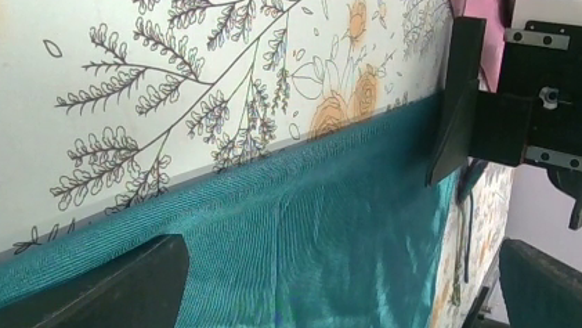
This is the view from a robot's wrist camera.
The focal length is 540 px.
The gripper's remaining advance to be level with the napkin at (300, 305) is 0.028 metres.
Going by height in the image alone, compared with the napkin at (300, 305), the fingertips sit higher.
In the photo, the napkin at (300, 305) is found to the left of the gripper.
